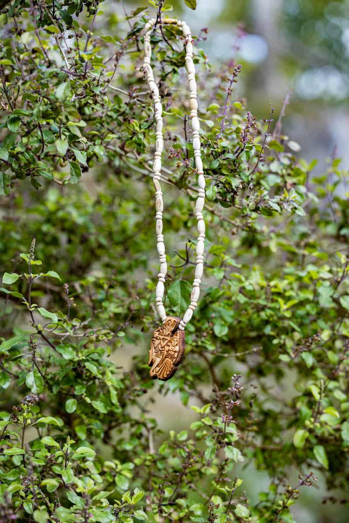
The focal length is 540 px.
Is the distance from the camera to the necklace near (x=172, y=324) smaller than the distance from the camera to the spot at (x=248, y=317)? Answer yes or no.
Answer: yes
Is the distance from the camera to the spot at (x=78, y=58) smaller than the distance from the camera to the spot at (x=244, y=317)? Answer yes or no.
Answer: yes
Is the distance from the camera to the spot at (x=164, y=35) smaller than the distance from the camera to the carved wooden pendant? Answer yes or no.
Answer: no
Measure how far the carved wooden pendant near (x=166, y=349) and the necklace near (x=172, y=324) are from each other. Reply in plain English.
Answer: The straight-line distance between the carved wooden pendant near (x=166, y=349) and the necklace near (x=172, y=324) is 2.1cm.
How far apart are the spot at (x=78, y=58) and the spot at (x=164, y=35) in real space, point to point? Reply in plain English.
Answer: The spot at (x=78, y=58) and the spot at (x=164, y=35) sit about 9.2cm from each other.
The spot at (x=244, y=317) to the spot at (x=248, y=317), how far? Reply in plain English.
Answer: The distance of the spot at (x=244, y=317) from the spot at (x=248, y=317) is about 0.5cm.
